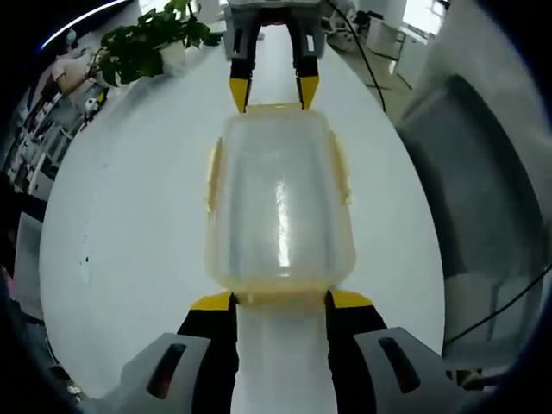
The 3D distance between the spot at (x=367, y=224) and the spot at (x=215, y=292) comes to 0.19 m.
When the spot at (x=131, y=183) and the spot at (x=417, y=305) are compared by camera distance, the farther is the spot at (x=131, y=183).
Ranking the spot at (x=427, y=276) and the spot at (x=255, y=81) by depth, the farther comes out as the spot at (x=255, y=81).
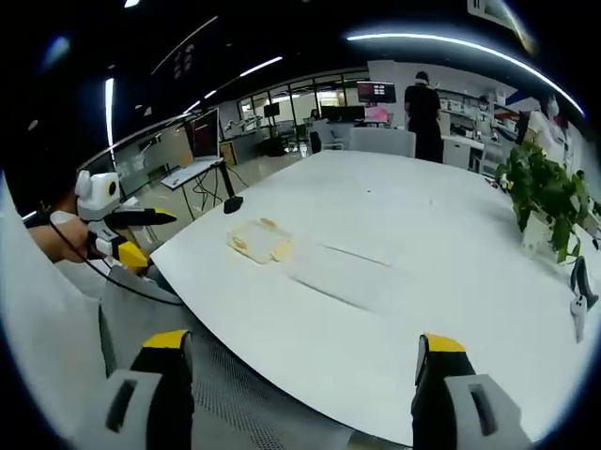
The 3D distance between the spot at (x=214, y=268) and the spot at (x=349, y=77) comes to 5.39 m.
When the spot at (x=214, y=268) and the spot at (x=448, y=328) are compared by camera distance, the farther is the spot at (x=214, y=268).
Ranking the spot at (x=444, y=185) and the spot at (x=349, y=77) by depth, the farther comes out as the spot at (x=349, y=77).
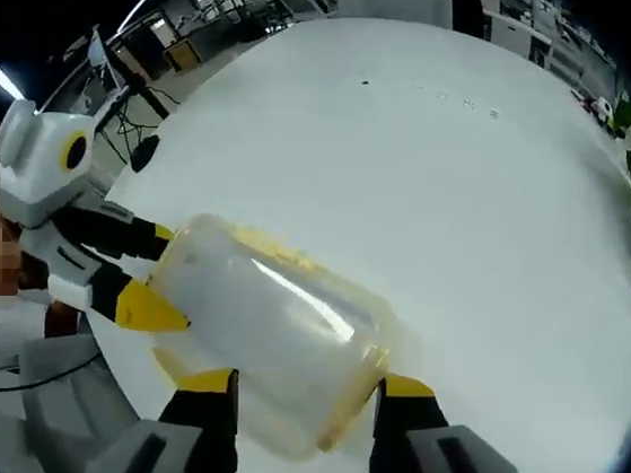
The 3D distance between the spot at (x=316, y=131) and the spot at (x=157, y=368) comes to 0.36 m.
When the spot at (x=129, y=172) and the spot at (x=157, y=368) are compared by camera distance, the farther is the spot at (x=129, y=172).
Ranking the spot at (x=334, y=68) and the spot at (x=497, y=216) by depth, the farther comes out as the spot at (x=334, y=68).
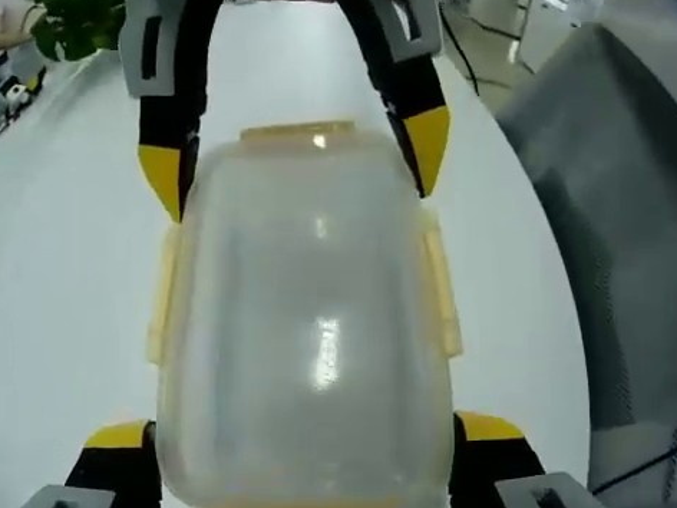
The 3D distance between the spot at (x=214, y=141) and the spot at (x=455, y=139) comes to 0.22 m.
When the spot at (x=136, y=236) and the spot at (x=55, y=181) are compared by camera distance, the farther is the spot at (x=55, y=181).
Ranking the spot at (x=75, y=281) and the spot at (x=171, y=181) by depth, the farther comes out as the spot at (x=75, y=281).
